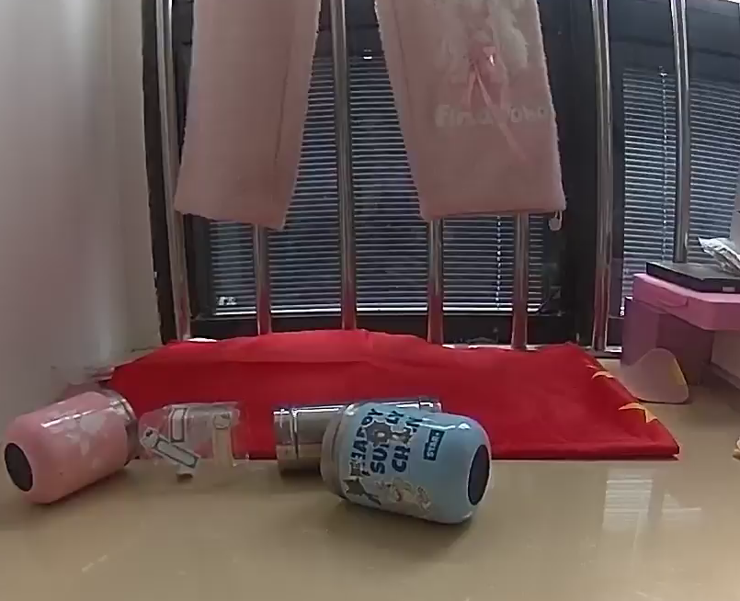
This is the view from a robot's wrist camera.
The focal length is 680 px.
- the point at (103, 190) to the point at (497, 407) straight line (centimetres): 73.4
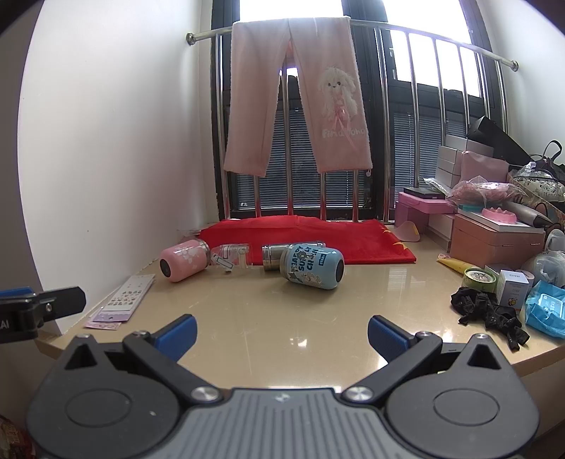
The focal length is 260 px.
- the point at (94, 130) to the point at (168, 227) straight line (centimetres): 45.7
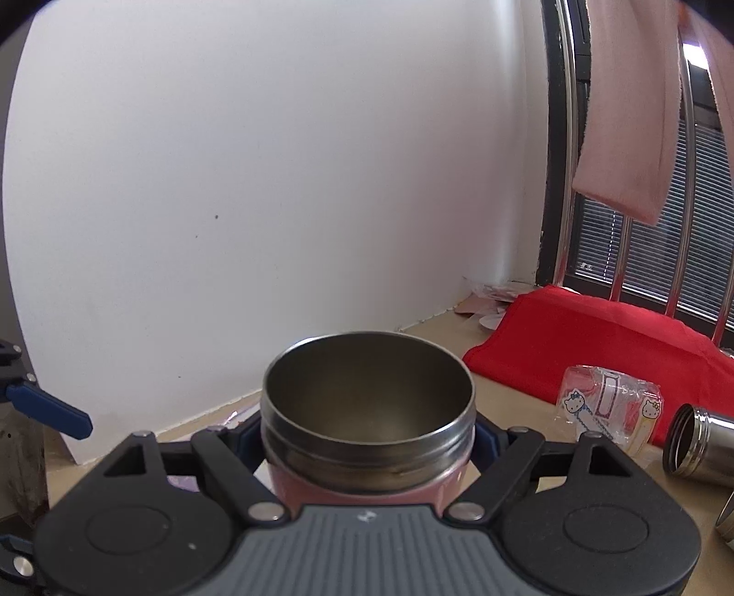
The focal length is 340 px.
- the point at (167, 92) to the point at (472, 292) straight line (centimetres): 58.4
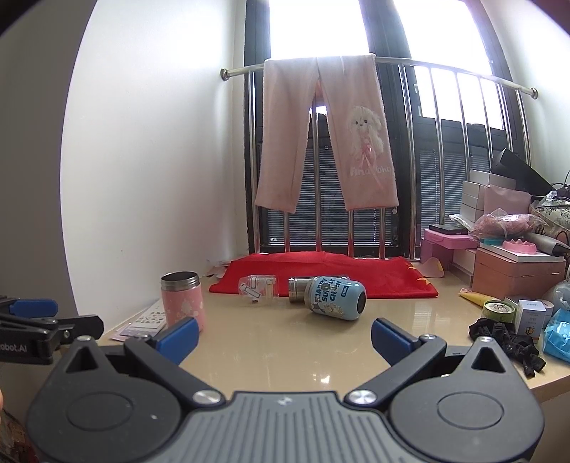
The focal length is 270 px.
- the point at (332, 172) to the point at (254, 355) straight line (centimetres): 85.3
